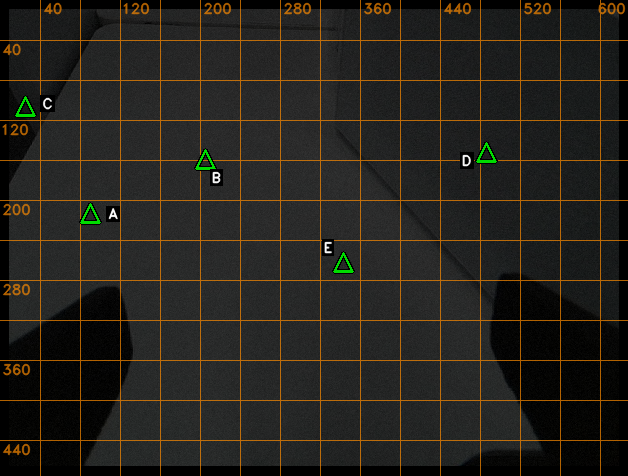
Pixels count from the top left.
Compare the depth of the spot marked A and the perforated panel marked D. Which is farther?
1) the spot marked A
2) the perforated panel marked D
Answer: 1
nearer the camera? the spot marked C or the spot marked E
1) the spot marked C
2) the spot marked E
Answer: 2
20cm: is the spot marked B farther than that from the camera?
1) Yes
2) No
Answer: 1
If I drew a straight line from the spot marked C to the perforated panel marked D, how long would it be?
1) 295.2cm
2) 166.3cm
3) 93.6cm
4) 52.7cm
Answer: 4
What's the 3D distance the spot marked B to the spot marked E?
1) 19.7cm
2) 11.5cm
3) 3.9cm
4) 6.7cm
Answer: 1
